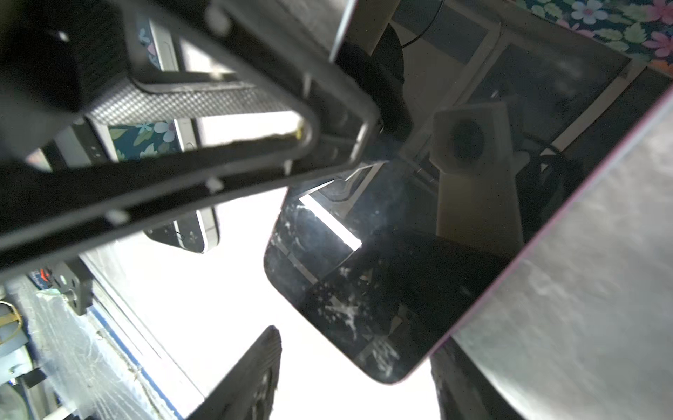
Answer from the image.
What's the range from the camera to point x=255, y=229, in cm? 12.2 cm
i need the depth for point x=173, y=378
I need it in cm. 21.3 cm
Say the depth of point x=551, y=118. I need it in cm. 6.3 cm
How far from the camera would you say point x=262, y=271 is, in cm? 12.8 cm
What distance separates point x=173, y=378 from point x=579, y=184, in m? 0.309 m
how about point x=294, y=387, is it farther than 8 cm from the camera yes
